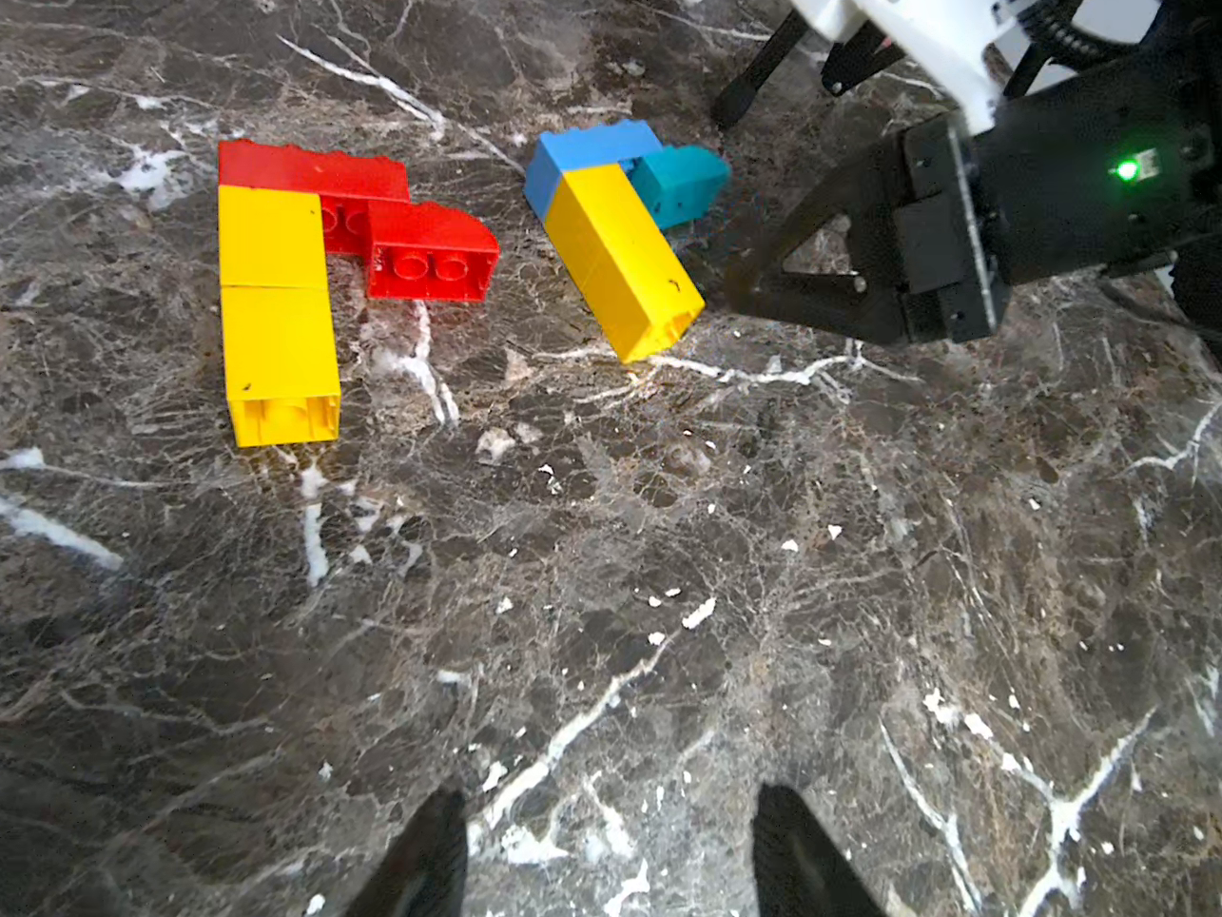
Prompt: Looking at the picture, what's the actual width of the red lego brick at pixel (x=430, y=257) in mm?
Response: 48

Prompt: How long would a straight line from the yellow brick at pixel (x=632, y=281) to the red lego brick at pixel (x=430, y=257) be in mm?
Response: 83

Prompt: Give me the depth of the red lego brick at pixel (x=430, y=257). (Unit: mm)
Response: 252

